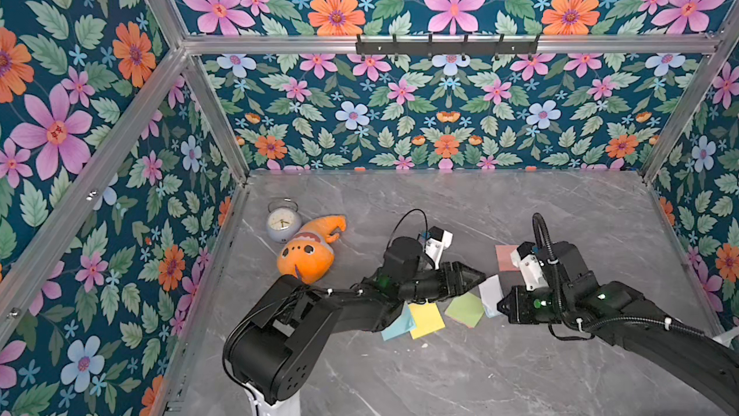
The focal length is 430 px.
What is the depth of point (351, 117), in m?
1.13
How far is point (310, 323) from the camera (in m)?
0.51
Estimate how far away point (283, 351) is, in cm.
49.6
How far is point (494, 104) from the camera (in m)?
1.10
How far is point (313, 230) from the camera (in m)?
1.02
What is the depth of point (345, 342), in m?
0.92
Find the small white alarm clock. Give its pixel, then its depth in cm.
(284, 222), 106.4 cm
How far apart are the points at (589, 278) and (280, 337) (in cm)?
45.5
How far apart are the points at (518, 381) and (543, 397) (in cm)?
5.4
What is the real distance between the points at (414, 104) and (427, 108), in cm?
3.5
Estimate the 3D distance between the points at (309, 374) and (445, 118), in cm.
77.2
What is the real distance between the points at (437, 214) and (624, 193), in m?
0.52
